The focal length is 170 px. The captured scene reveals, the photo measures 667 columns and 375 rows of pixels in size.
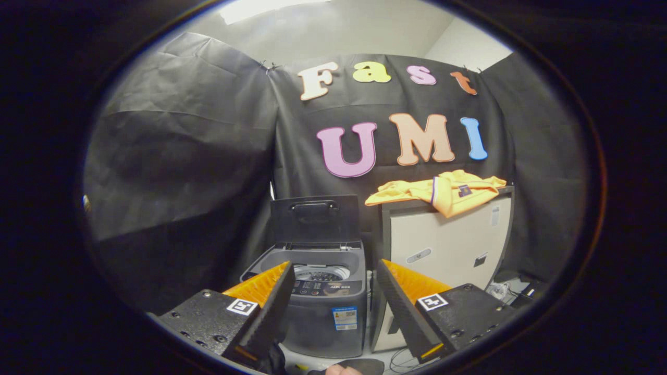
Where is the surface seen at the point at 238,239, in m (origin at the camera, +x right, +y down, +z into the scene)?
(-0.388, 0.203, 0.564)

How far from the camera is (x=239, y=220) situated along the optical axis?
0.579m

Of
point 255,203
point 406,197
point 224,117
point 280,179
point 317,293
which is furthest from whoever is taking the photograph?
point 280,179

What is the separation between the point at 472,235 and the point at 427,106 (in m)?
0.809

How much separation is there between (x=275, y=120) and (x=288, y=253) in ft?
2.428

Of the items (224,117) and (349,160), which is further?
(349,160)

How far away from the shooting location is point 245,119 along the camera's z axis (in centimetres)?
56.7

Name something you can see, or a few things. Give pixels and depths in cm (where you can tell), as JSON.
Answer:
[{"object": "yellow shirt", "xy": [442, 191], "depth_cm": 28.2}, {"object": "washing machine", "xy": [318, 297], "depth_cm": 35.5}, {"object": "bright light panel", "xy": [255, 7]}, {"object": "pale floor", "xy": [385, 356]}]

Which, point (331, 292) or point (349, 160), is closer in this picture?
point (331, 292)

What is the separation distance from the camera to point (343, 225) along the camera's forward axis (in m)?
0.617

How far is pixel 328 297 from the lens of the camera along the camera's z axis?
35.5cm

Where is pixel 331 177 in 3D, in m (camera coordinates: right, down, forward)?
(-0.035, -0.099, 0.855)

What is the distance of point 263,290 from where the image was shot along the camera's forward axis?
0.290 feet

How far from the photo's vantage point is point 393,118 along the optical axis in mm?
733

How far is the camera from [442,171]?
750mm

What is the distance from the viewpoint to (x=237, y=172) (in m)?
0.558

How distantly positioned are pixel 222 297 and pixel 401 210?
303 millimetres

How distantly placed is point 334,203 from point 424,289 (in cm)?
53.5
